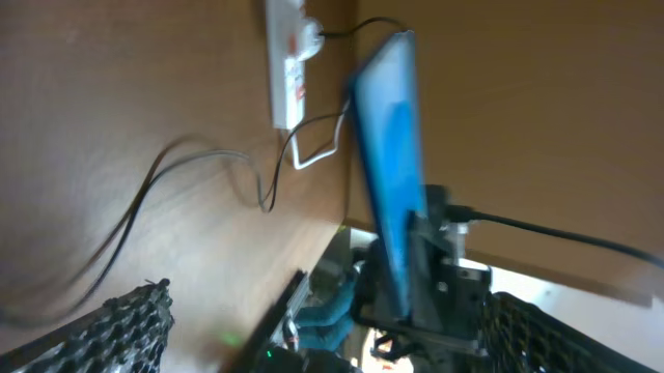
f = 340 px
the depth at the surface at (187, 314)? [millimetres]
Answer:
roughly 394 mm
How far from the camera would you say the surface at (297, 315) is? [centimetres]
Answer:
roughly 66.0 cm
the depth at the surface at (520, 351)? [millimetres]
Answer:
roughly 82 mm
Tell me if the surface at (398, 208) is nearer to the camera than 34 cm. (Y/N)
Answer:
Y
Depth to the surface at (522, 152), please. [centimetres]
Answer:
roughly 75.0 cm
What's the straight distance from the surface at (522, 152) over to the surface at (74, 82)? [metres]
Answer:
roughly 0.796 m
